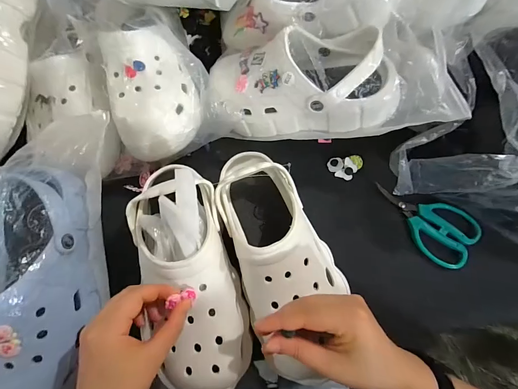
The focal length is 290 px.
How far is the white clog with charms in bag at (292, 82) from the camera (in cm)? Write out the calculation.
Edges: (209, 84), (399, 79)
True size ≈ 24.8 cm
Apparent size = √((399 - 209)² + (84 - 79)²) = 190 px
Distance from the camera = focal length × true size / apparent size = 290 × 24.8 / 190 = 37.9 cm
